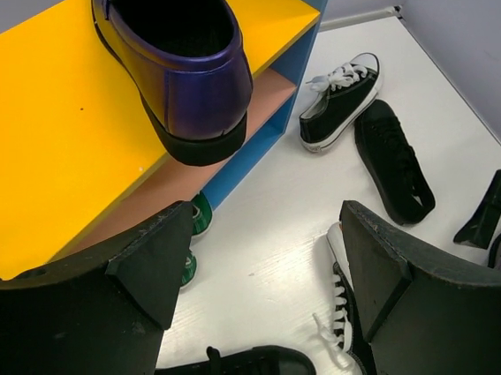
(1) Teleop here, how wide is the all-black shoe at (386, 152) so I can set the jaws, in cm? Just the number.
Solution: 8.5
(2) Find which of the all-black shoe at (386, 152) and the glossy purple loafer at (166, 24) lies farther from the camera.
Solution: all-black shoe
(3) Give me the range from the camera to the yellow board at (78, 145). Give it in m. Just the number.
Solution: 0.279
